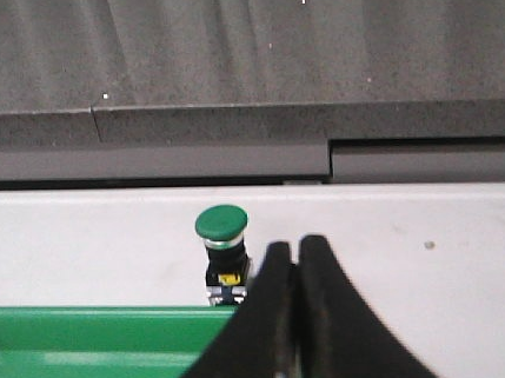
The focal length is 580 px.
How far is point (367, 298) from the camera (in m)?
0.445
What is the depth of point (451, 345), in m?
0.402
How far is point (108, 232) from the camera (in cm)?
54.3
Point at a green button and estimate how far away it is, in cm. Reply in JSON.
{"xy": [220, 223], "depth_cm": 41.3}
